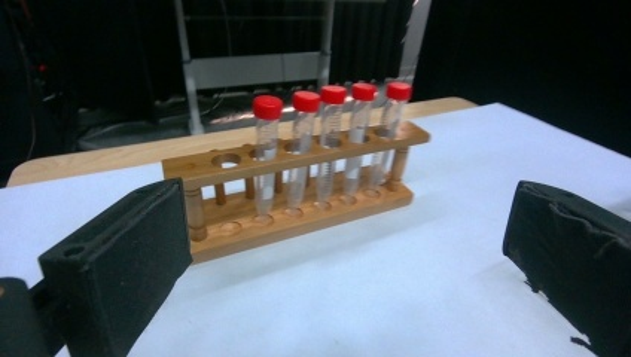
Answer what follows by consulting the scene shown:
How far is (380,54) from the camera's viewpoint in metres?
2.514

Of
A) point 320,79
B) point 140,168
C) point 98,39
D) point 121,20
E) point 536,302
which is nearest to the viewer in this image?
point 536,302

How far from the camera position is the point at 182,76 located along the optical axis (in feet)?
6.665

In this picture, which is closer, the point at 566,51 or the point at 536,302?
the point at 536,302

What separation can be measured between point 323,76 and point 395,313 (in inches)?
68.49

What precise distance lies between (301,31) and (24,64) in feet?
4.865

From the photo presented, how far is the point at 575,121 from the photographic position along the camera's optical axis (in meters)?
1.023

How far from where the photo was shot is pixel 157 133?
1737mm

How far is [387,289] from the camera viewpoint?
0.264m

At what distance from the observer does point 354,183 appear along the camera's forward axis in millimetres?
316

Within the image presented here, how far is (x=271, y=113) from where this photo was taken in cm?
23.0

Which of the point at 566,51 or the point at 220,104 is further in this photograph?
the point at 220,104

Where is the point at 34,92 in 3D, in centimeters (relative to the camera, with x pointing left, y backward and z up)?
(100.3, -114.6, 30.8)

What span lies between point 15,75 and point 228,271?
4.234 feet

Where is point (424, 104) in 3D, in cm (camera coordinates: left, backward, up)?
(-22.9, -67.7, 15.6)

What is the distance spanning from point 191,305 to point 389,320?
0.148m

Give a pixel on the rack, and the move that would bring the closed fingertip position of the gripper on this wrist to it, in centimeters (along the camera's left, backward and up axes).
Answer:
[298,185], offset (2.5, -18.5, 0.2)

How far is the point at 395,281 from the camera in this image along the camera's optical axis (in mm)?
270
